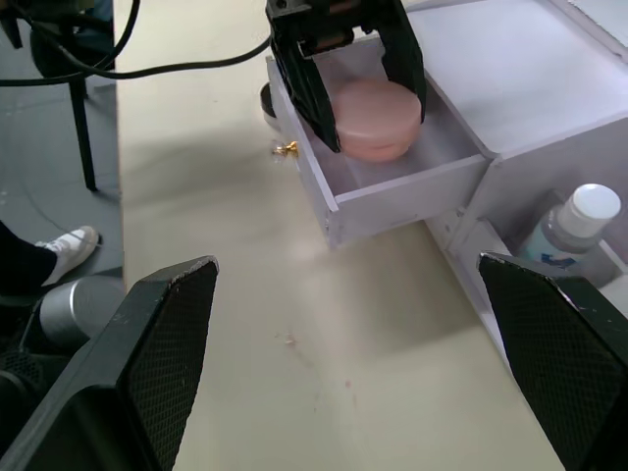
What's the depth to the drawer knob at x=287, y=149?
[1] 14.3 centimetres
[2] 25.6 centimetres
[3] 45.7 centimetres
[2]
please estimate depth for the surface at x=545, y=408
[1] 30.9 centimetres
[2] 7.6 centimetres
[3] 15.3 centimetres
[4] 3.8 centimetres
[2]
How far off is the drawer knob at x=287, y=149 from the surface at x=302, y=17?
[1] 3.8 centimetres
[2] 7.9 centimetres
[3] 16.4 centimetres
[2]
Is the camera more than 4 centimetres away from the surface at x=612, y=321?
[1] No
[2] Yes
[2]
